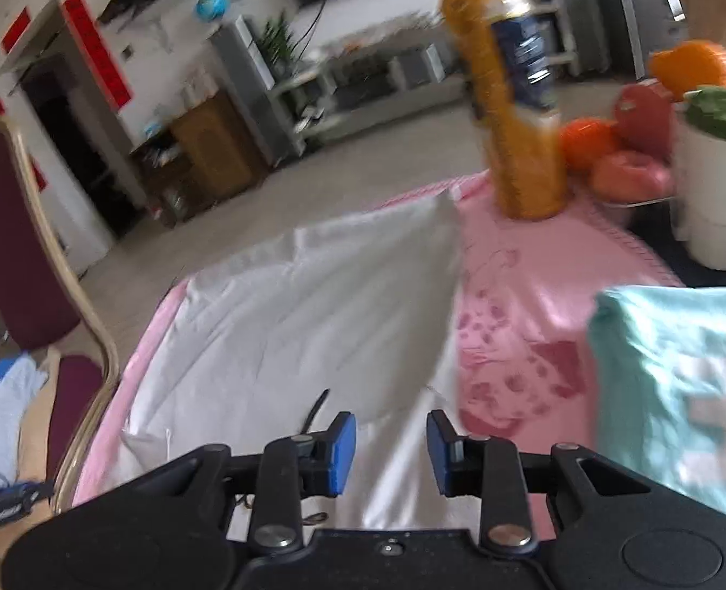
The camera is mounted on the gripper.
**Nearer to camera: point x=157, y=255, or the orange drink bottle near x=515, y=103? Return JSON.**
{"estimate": "orange drink bottle near x=515, y=103"}

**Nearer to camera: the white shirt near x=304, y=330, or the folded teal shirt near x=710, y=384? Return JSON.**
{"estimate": "folded teal shirt"}

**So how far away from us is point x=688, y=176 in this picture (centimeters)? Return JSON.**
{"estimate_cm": 22.8}

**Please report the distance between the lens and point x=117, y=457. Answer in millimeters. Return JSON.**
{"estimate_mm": 377}

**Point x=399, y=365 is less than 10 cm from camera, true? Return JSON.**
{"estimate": false}

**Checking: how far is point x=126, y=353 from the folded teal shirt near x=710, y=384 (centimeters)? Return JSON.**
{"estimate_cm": 182.6}

